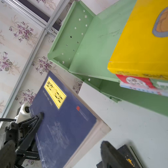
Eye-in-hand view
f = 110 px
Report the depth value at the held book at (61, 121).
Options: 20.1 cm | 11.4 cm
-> 20.1 cm
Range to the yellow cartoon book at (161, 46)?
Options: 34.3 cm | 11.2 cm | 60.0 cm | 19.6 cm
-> 11.2 cm
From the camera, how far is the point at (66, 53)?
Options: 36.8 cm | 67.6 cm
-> 36.8 cm
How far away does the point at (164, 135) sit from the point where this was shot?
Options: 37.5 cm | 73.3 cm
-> 37.5 cm
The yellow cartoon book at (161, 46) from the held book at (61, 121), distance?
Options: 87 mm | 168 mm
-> 168 mm
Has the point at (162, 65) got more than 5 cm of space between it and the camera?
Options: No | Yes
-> Yes
